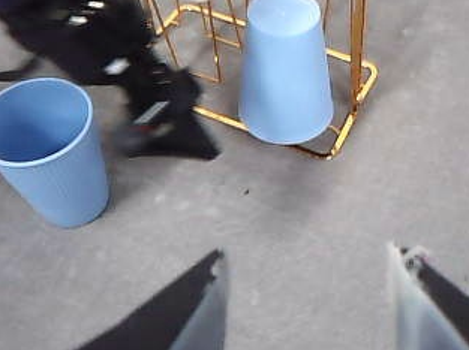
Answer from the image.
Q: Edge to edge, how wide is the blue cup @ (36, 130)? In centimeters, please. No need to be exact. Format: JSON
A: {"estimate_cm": 8}
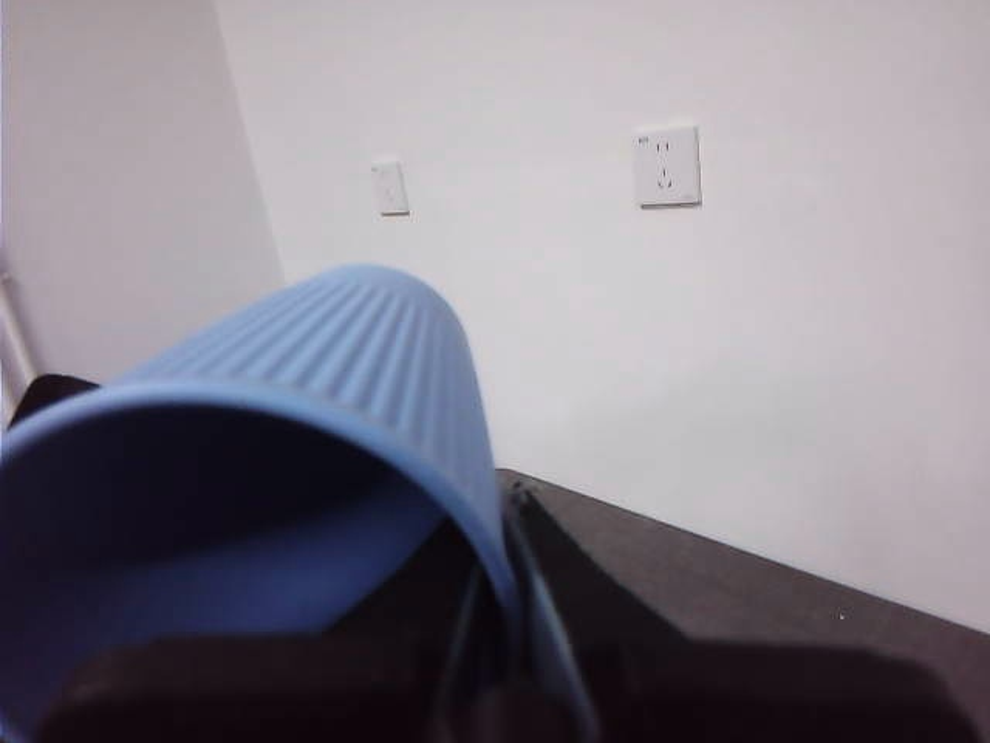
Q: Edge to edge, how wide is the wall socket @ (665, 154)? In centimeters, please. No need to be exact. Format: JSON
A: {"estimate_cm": 7}
